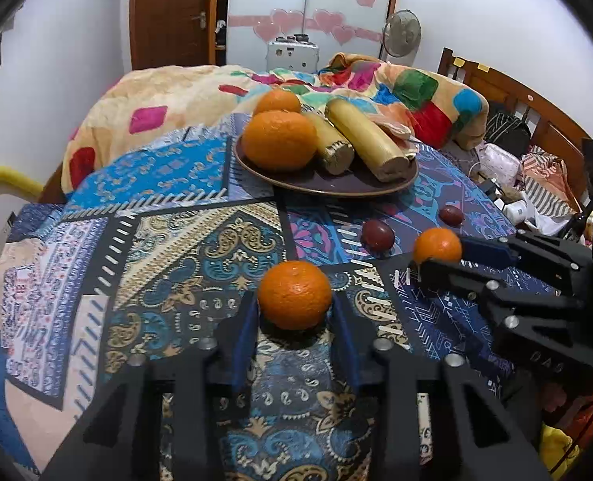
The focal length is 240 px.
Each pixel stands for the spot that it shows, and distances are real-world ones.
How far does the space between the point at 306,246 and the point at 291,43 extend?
1.743m

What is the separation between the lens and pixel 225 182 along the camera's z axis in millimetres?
214

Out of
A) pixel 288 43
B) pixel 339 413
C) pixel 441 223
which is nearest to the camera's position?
pixel 339 413

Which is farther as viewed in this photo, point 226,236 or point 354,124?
point 354,124

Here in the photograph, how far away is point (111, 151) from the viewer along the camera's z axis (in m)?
0.417

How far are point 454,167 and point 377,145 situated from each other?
0.181m

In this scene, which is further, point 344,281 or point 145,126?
point 145,126

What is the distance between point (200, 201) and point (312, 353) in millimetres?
150

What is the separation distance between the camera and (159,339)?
0.365 ft

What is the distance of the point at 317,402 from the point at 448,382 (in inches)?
2.52

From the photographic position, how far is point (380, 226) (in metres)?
0.163

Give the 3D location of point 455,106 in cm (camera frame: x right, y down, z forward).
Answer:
(44.0, -36.9, 48.3)

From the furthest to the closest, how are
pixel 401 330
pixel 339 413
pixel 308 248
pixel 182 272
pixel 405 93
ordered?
pixel 405 93 > pixel 308 248 > pixel 182 272 > pixel 401 330 > pixel 339 413

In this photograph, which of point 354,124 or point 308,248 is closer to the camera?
point 308,248

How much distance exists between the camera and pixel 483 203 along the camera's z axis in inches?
9.09

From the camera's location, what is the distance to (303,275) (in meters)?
0.114

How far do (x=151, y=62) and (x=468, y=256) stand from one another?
110.91 inches

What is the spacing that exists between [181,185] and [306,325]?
6.94 inches

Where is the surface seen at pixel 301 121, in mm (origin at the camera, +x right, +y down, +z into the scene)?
(4, -101, 189)

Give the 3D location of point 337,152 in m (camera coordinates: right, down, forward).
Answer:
(0.037, -0.079, 0.207)

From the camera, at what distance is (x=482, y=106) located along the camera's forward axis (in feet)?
1.507

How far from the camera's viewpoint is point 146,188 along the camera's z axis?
20.2cm

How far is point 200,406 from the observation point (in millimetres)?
49
